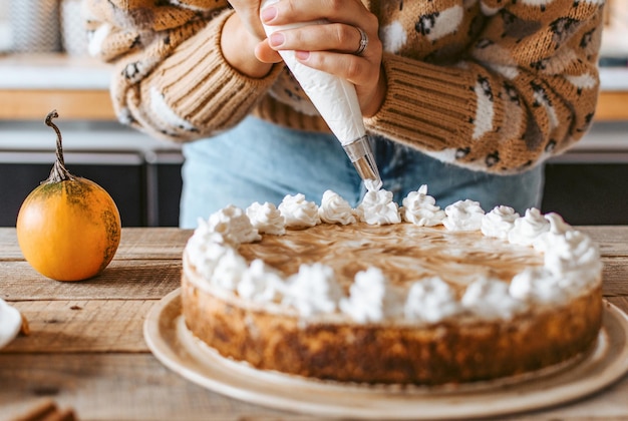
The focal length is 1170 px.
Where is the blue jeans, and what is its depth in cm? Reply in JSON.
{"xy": [327, 168], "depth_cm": 116.3}
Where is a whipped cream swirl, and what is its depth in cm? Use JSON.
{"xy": [491, 300], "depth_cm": 68.7}
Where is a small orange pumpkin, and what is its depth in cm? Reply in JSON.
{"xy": [68, 223], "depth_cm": 84.8}
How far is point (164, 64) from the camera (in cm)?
107.9
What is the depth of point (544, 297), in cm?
70.0
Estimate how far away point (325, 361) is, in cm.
68.8
